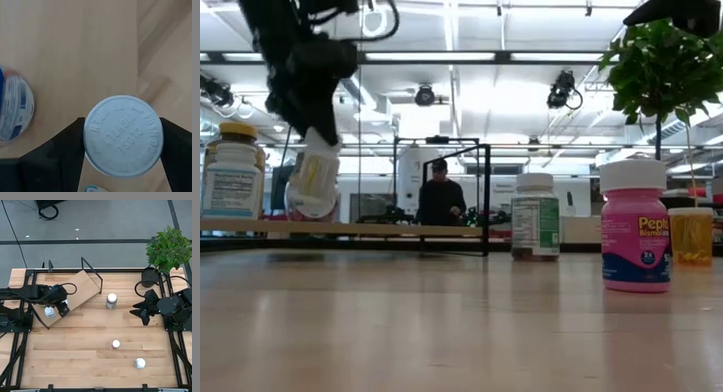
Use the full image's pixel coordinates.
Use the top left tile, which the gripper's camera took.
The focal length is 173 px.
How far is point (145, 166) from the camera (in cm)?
8.6
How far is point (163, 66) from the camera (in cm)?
25.3
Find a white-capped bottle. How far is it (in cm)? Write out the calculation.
Pixel: (123, 135)
Opposite edges: (123, 95), (123, 177)
Apparent size = 177 - 95 = 82 px
Real size ≈ 4.2 cm
Distance from the camera = focal length * real size / apparent size = 173 * 4.2 / 82 = 8.9 cm
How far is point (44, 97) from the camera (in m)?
0.20
